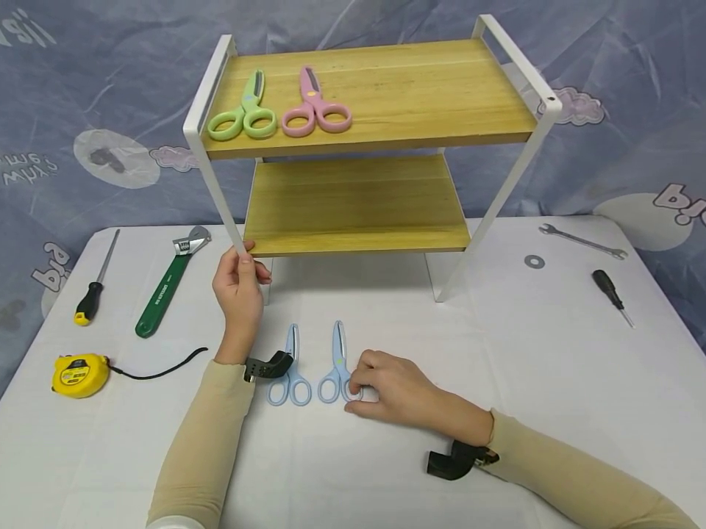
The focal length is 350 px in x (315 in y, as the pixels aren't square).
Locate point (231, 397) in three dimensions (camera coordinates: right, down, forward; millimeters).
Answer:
(-143, 174, 397)

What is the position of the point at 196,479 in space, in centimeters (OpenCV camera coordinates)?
(-16.8, 25.7, 35.8)

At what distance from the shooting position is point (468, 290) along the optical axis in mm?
585

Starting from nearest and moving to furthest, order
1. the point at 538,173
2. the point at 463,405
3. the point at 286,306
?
the point at 463,405
the point at 286,306
the point at 538,173

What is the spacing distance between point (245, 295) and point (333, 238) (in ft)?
0.45

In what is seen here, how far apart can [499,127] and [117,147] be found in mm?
541

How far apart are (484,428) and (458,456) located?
4.7cm

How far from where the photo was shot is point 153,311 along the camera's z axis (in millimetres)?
548

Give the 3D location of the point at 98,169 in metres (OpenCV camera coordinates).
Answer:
(-0.429, -0.179, 0.545)

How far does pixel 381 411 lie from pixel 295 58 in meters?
0.47

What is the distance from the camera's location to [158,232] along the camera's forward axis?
660 mm

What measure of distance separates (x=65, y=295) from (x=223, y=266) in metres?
0.39

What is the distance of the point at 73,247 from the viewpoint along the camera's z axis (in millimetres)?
641

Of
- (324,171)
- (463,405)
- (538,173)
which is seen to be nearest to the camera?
(463,405)

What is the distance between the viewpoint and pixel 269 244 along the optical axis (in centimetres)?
44.0

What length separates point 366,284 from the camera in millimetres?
593

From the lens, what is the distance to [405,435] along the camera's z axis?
17.84 inches

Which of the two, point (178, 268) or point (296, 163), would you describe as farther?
point (178, 268)

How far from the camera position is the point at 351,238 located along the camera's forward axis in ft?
1.47

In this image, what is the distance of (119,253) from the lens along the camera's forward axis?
63.1 cm

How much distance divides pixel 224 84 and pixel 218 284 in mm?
253

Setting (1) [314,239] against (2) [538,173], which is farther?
(2) [538,173]

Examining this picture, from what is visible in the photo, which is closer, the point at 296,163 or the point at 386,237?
the point at 386,237
